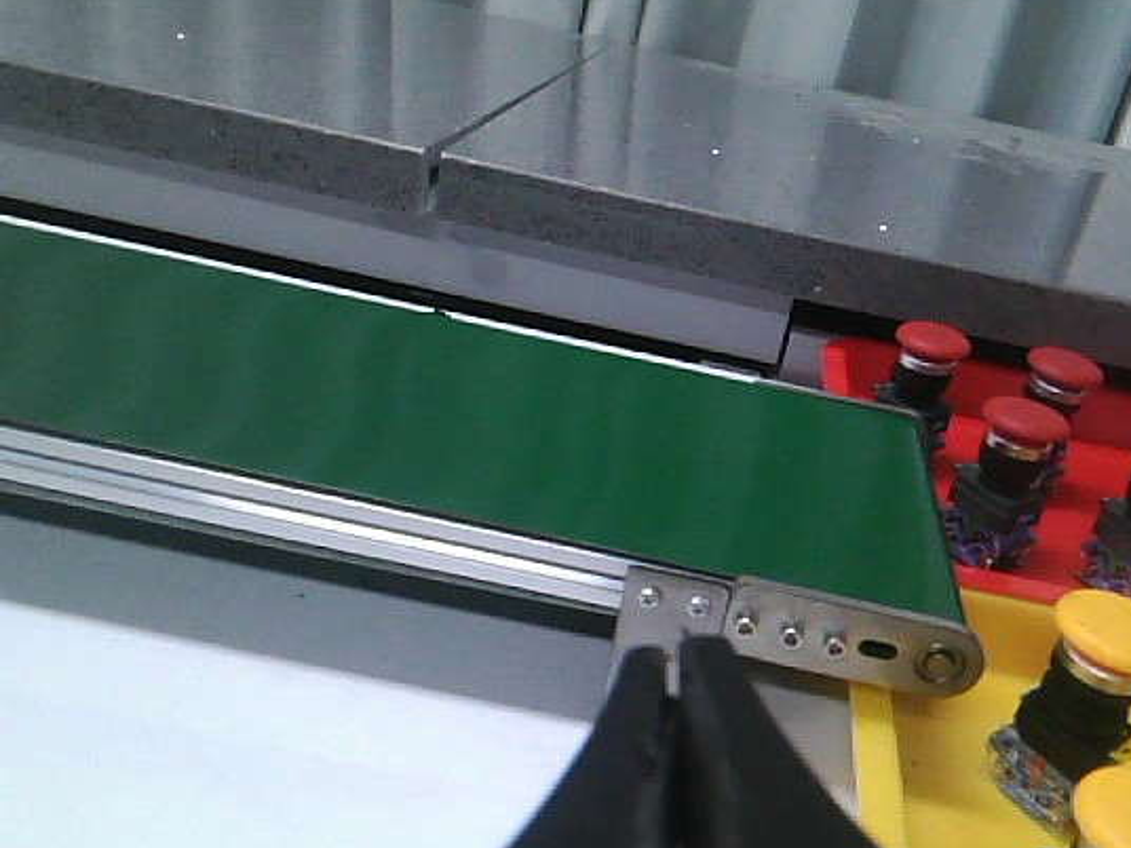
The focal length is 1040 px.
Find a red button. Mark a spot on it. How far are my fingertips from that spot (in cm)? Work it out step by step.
Where the fingertips would meet: pixel (695, 724), depth ≈ 11.7 cm
Red button: pixel (1062, 368), depth ≈ 51.9 cm
Ahead = object depth - fingertip depth = 51.9 - 11.7 = 40.2 cm
Right of the fingertips ≈ 19.3 cm
Down from the fingertips ≈ -6.7 cm
Distance = √(ahead² + right² + down²) = √(40.2² + 19.3² + (-6.7)²) = 45.1 cm
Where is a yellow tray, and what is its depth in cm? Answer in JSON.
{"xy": [931, 802], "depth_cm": 35.2}
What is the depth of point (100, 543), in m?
0.39
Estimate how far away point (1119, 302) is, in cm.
58.7
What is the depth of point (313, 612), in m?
0.38
